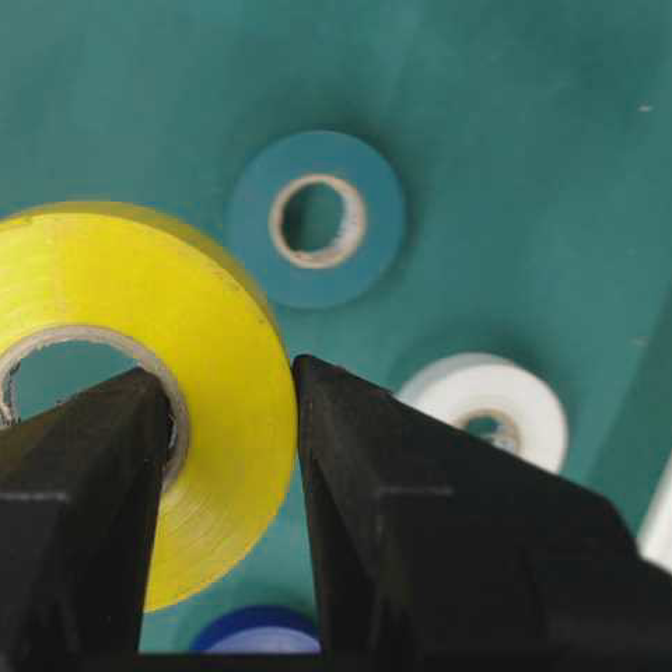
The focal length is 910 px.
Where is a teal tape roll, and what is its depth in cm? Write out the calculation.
Pixel: (326, 276)
Edges: (256, 157), (377, 278)
Size in the image = √((377 - 256)² + (278 - 157)²) = 171 px
True size ≈ 6.9 cm
Depth = focal length × true size / size in the image = 910 × 6.9 / 171 = 36.7 cm
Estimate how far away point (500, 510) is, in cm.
8.5
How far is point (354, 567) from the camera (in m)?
0.119
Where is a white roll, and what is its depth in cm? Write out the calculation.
Pixel: (466, 388)
Edges: (426, 367), (567, 434)
Size in the image = √((567 - 426)² + (434 - 367)²) = 156 px
True size ≈ 7.1 cm
Depth = focal length × true size / size in the image = 910 × 7.1 / 156 = 41.4 cm
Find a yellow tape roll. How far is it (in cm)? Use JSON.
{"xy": [63, 272], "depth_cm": 13.3}
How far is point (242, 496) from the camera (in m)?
0.152
